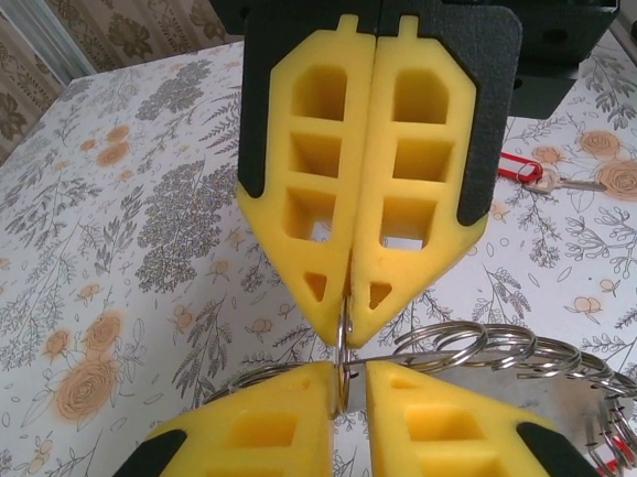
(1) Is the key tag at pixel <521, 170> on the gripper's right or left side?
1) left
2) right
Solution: 2
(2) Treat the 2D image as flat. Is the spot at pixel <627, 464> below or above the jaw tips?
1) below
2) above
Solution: 1
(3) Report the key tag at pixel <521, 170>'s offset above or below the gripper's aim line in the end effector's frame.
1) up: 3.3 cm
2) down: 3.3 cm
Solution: 2
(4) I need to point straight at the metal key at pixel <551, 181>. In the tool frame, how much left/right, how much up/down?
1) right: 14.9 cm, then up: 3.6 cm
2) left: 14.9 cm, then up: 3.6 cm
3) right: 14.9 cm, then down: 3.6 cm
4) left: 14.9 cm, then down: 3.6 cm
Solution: 3
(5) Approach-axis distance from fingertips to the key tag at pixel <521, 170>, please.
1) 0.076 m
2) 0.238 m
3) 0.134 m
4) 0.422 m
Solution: 2
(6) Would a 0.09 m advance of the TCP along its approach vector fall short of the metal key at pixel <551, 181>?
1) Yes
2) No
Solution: 1
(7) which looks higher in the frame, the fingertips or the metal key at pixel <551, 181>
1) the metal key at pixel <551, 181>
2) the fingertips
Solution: 1
